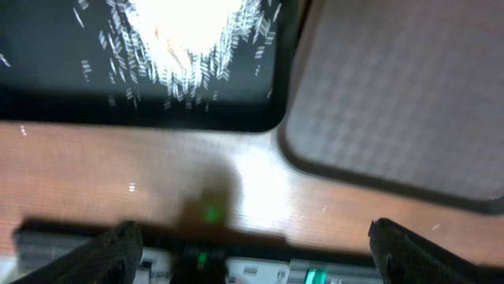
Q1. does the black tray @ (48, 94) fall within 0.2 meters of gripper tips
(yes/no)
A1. No.

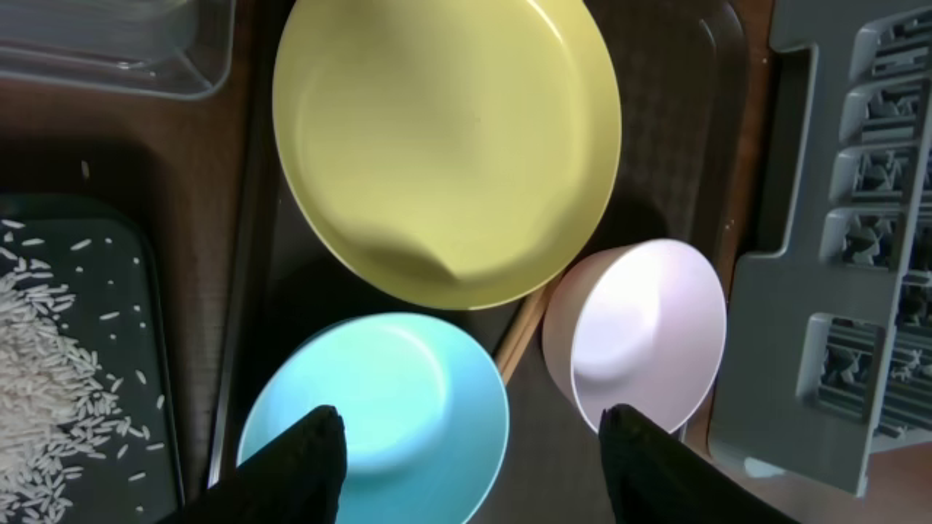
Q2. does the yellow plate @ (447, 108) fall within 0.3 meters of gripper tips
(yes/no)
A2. Yes.

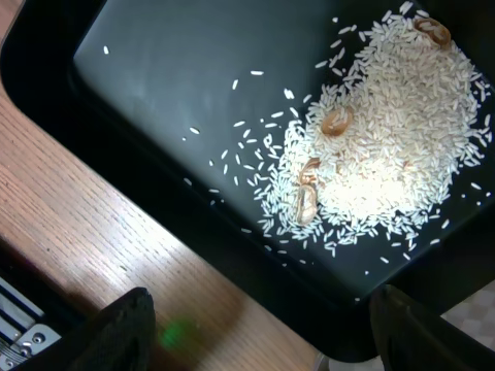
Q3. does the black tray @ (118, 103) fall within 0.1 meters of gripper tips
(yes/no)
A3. No.

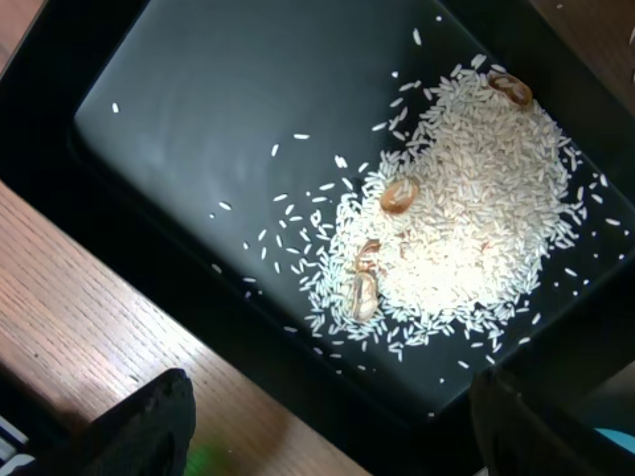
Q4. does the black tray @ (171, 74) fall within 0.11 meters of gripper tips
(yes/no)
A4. No.

